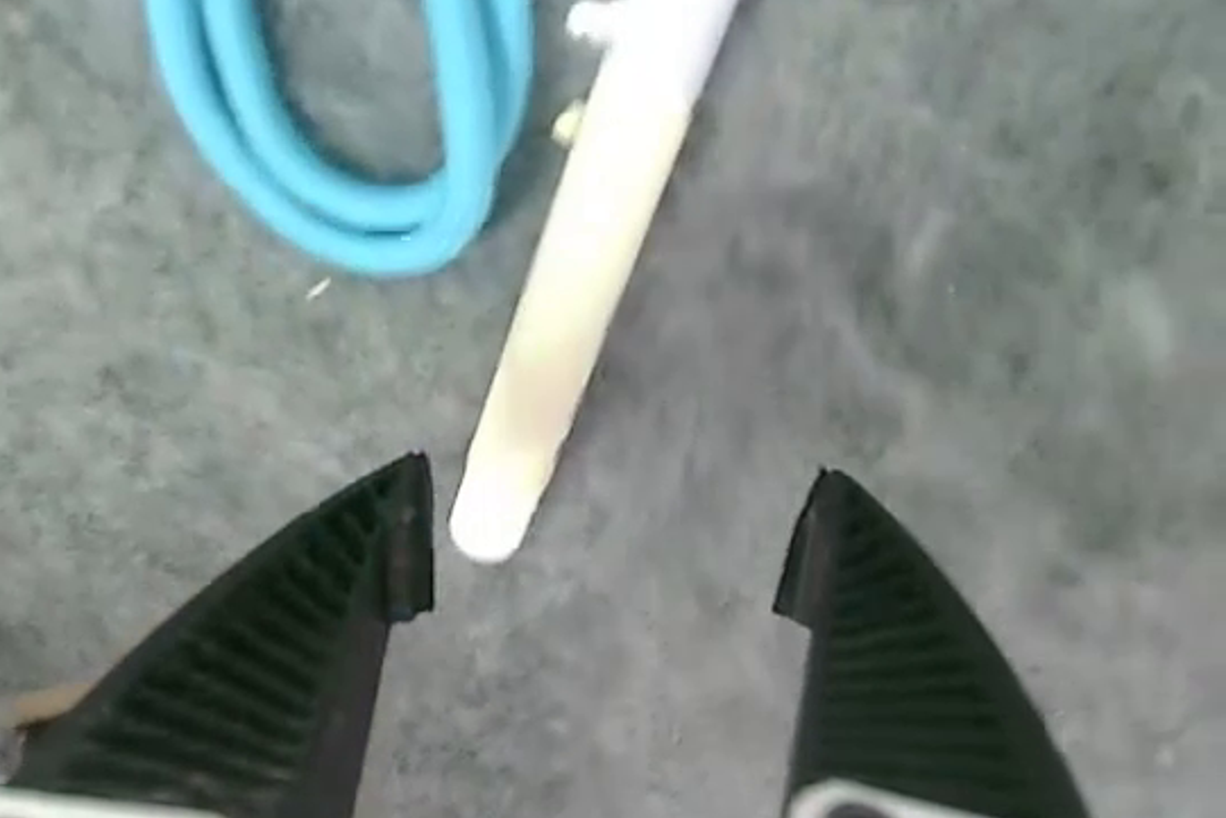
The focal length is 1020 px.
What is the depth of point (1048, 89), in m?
0.125
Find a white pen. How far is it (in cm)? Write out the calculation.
Pixel: (615, 173)
Opposite edges: (573, 145), (668, 182)
Size in pixels = sqrt((668 - 573)**2 + (182 - 145)**2) = 102 px
True size ~ 1.3 cm
Distance from the camera = focal length * true size / size in pixels = 1020 * 1.3 / 102 = 13.0 cm
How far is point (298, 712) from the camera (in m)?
0.089
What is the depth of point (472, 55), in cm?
11.9
